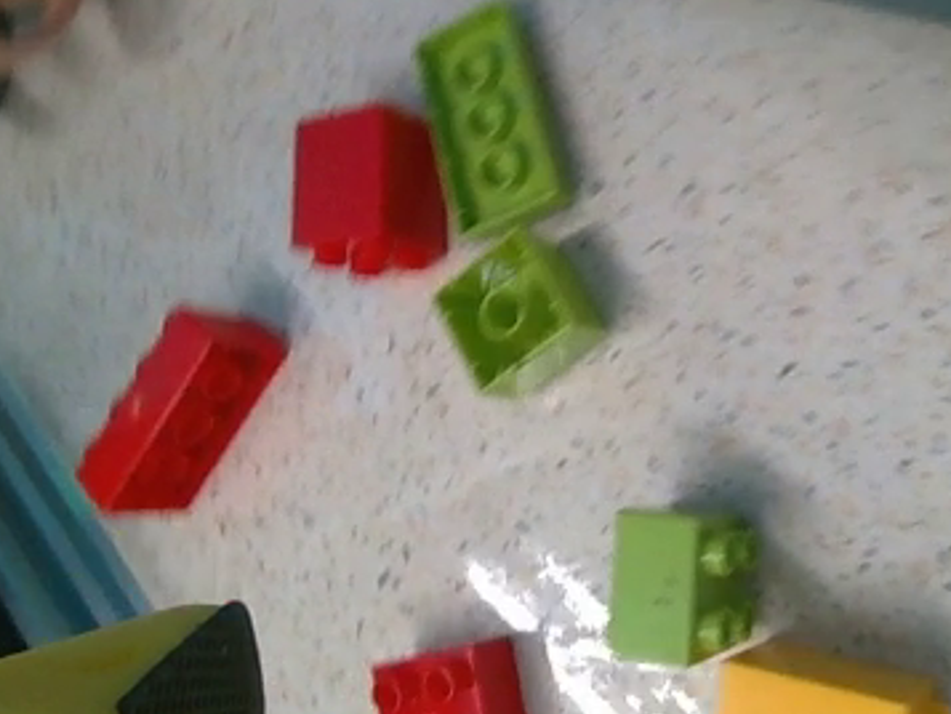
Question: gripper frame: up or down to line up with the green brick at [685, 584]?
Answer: Down.

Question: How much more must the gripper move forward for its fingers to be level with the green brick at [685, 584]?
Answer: Approx. 101 mm.

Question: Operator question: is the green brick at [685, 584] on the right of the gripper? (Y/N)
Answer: Y.

